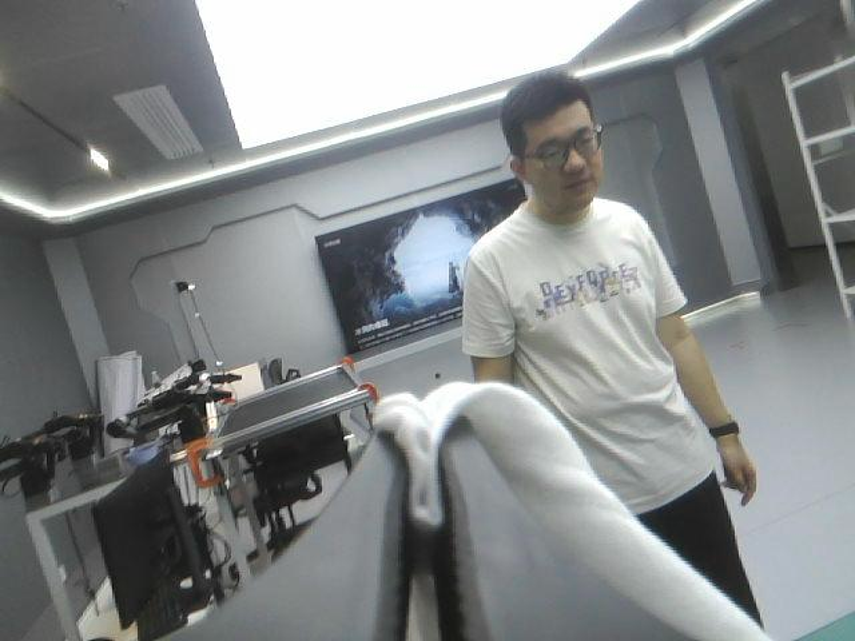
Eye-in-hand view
<question>What's the real length of the sleeve at (488, 319), longest dimension? A rough figure will do.</question>
<answer>152 millimeters</answer>
<question>How far away does the T-shirt at (568, 299) sit from the point where this was shot? A rough figure will do.</question>
<answer>1101 millimeters</answer>
